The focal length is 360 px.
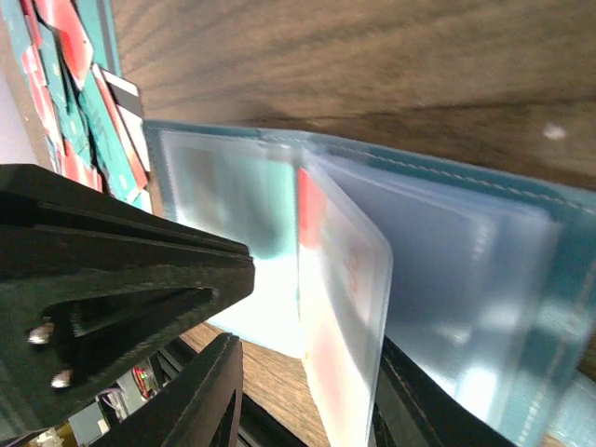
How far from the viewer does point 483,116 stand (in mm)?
79

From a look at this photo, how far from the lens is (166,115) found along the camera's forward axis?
0.19 meters

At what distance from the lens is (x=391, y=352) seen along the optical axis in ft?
0.26

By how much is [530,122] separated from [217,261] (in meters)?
0.09

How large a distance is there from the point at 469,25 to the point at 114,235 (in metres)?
0.10

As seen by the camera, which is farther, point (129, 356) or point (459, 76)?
point (129, 356)

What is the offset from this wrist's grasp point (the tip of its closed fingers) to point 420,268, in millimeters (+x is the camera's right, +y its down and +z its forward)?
(32, -22, 2)

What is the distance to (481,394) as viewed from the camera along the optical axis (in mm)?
98

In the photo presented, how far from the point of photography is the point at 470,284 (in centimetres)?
8.9

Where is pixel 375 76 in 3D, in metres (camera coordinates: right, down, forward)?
(0.021, -0.039, 0.095)

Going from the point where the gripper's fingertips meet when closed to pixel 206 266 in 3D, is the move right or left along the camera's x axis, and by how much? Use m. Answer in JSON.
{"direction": "left", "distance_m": 0.029}

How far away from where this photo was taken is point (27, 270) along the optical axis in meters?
0.08

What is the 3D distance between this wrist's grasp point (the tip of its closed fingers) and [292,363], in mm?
94

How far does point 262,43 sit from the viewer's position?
12.1cm

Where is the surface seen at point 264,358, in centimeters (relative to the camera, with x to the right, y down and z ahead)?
(-1.7, 7.6, 20.2)

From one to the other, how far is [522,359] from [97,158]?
326mm

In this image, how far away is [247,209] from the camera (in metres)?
0.14

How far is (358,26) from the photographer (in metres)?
0.09

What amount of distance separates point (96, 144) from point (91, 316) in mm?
219

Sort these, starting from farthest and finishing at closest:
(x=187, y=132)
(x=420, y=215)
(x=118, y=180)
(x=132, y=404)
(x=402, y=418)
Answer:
(x=132, y=404) → (x=118, y=180) → (x=187, y=132) → (x=420, y=215) → (x=402, y=418)

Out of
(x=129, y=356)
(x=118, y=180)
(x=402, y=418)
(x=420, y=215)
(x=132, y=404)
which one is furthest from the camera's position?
(x=132, y=404)

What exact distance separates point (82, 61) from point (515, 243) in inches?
11.31

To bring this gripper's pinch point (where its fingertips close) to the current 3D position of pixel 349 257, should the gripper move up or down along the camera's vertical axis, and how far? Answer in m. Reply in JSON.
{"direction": "up", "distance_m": 0.026}

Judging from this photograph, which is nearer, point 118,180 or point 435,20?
point 435,20

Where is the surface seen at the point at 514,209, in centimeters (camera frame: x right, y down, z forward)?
(4.7, -0.3, 7.8)

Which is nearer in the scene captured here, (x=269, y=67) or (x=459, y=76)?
(x=459, y=76)

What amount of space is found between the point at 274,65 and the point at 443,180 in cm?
6.9
